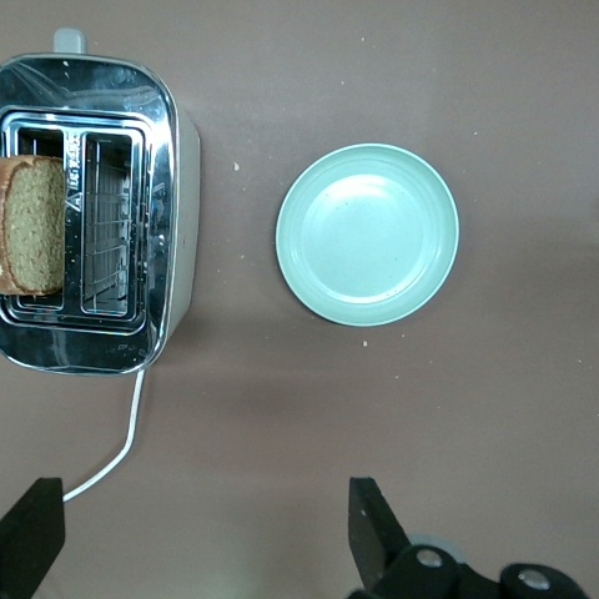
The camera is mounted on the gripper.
Estimate the width of the mint plate seen at column 368, row 233: is it below 10 cm?
no
The mint plate seen at column 368, row 233 is where the toaster has to end up. Which way does it move, left or right?
right
